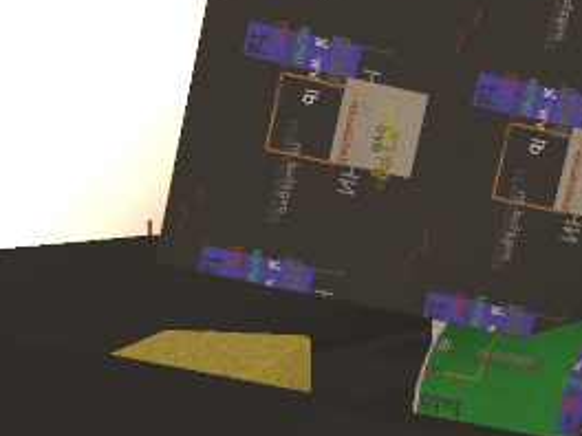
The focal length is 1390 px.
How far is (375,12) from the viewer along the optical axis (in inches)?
16.66

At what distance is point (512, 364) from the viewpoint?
0.438 meters

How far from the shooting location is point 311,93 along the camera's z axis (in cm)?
43.1

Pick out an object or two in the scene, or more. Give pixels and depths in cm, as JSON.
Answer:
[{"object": "box", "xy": [532, 64], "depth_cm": 42.2}]

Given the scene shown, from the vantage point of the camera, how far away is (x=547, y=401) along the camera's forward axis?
1.389 feet

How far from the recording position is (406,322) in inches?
33.11

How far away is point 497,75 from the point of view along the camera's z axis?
42.4cm

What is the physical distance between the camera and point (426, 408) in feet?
1.493

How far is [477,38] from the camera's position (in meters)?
0.422
